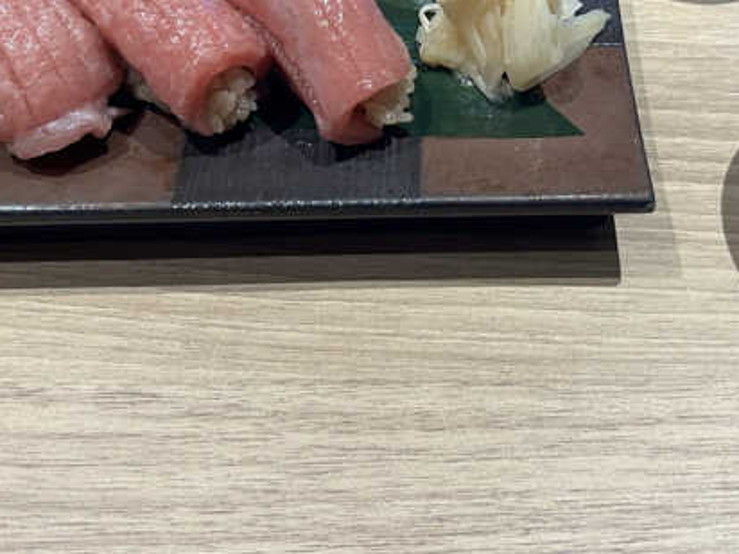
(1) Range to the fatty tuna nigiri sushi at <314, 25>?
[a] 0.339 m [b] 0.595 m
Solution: a
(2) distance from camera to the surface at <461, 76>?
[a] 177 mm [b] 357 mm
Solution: b
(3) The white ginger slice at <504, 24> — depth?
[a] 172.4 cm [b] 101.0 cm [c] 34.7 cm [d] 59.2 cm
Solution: c
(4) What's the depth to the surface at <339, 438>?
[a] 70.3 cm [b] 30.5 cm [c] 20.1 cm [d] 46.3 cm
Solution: b
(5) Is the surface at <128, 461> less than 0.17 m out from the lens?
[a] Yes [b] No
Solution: b
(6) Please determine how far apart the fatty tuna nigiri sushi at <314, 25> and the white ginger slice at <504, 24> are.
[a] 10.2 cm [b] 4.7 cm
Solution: b
